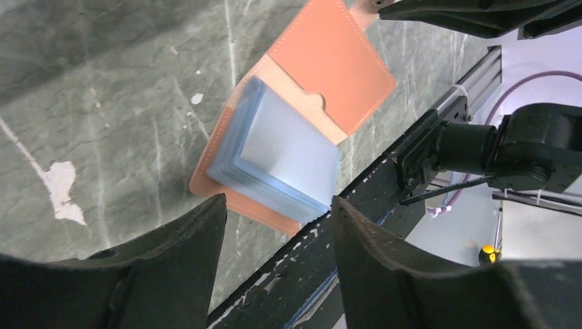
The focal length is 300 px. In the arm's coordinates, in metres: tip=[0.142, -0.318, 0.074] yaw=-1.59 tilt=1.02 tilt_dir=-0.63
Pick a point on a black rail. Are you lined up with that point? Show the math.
Black rail: at (384, 178)
Spot straight below the gripper: (225, 186)
Gap right in the image ≈ 0.204 m
Gap up in the image ≈ -0.016 m, after correcting for the viewing angle (in raw pixels, the point is above the landing spot)
Image right, in the arm's axes = (cos(yaw), sin(yaw)) = (cos(-1.59), sin(-1.59)) = (-0.019, -1.000)
Image up, in the arm's axes = (-sin(yaw), cos(yaw)) = (1.000, -0.019)
Move = gap right × image right + gap up × image up = 0.204 × (-0.019, -1.000) + (-0.016) × (1.000, -0.019) = (-0.020, -0.204) m
Goal = tip + move = (0.142, -0.318) + (-0.020, -0.204) = (0.122, -0.522) m
Distance to move = √((-0.020)² + (-0.204)²) = 0.205 m
Lined up (within 0.02 m)? 0.205 ≥ 0.02, so no
